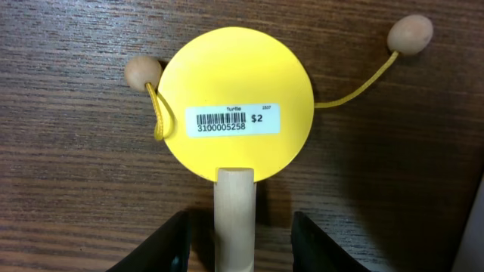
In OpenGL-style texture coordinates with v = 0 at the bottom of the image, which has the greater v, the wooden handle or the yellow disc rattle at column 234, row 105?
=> the yellow disc rattle
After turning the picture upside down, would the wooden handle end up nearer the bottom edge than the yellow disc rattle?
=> no
